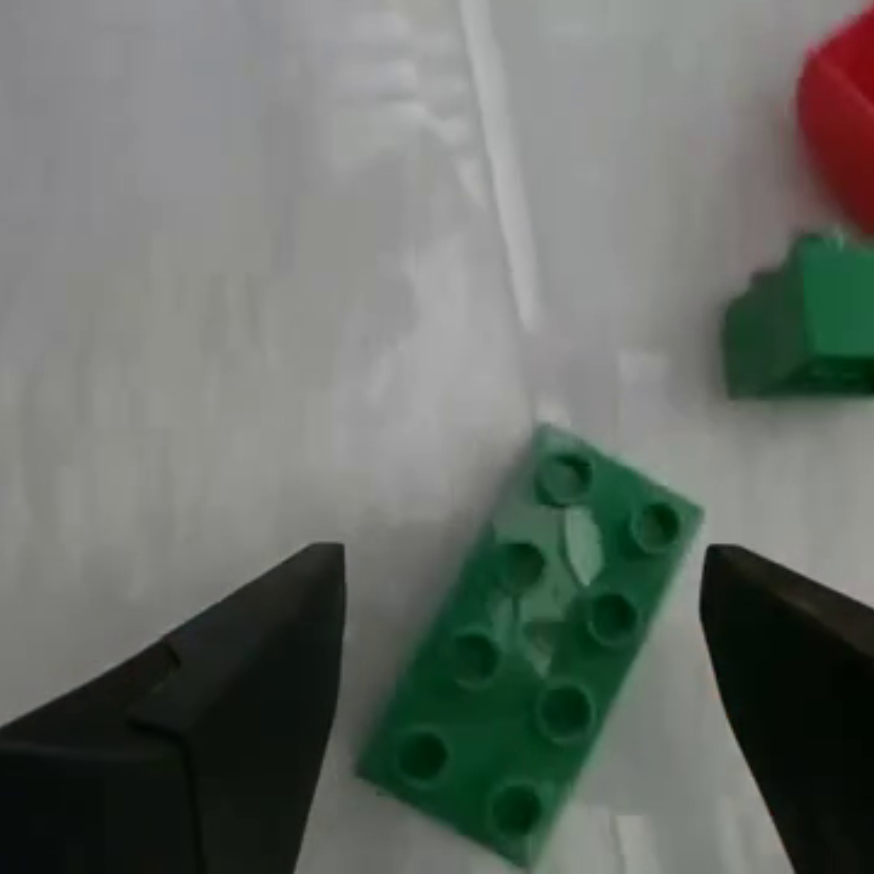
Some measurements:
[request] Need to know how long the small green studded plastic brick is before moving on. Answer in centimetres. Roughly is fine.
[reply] close to 6 cm
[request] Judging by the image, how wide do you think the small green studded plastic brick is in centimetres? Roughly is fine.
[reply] I'd say 3 cm.
